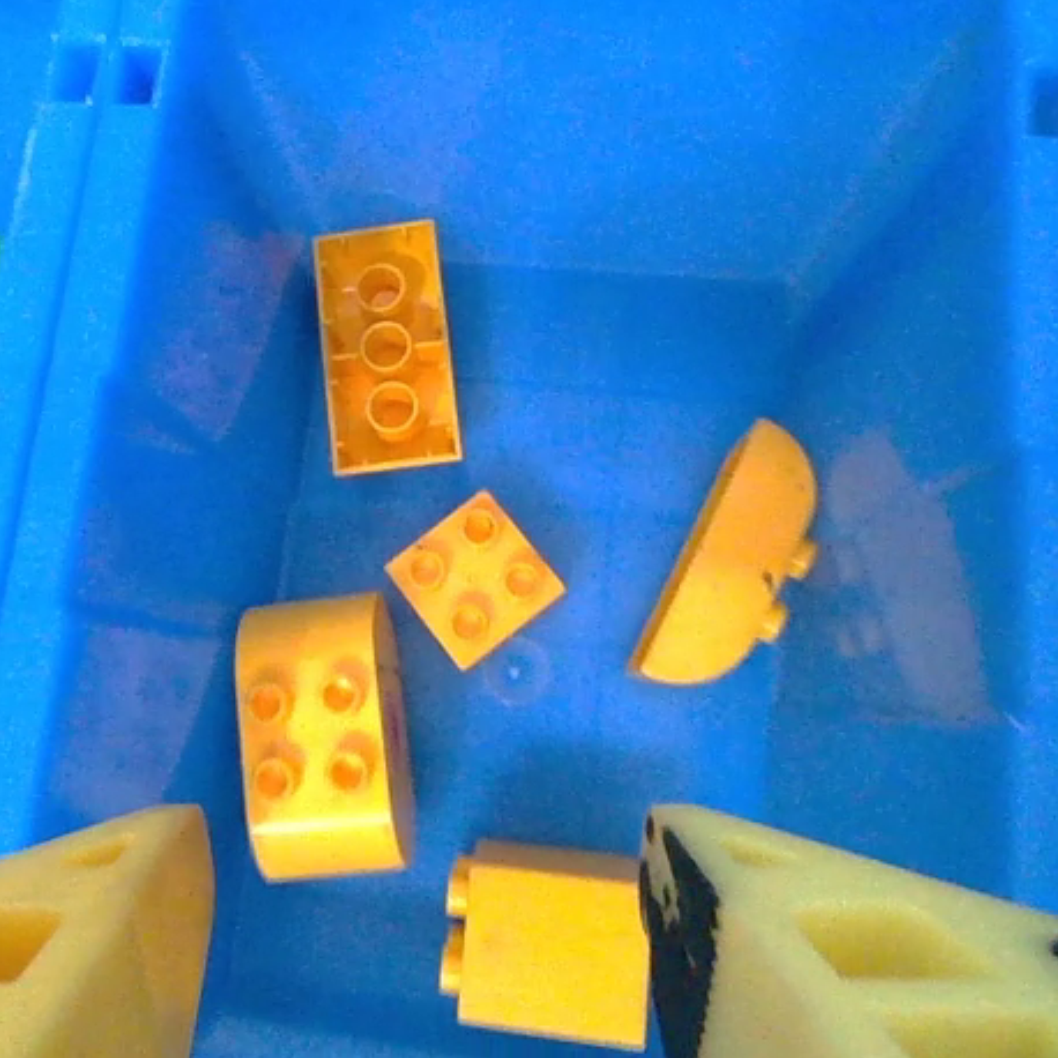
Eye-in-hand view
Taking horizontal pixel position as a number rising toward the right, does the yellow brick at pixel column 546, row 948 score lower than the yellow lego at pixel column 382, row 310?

no

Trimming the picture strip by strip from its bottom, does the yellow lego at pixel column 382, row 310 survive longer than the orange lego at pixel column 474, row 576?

yes

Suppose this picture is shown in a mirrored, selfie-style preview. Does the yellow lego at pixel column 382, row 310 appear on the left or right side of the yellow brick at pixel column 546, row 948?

right

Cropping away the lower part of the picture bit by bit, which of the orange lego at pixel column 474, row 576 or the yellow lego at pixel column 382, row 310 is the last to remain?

the yellow lego

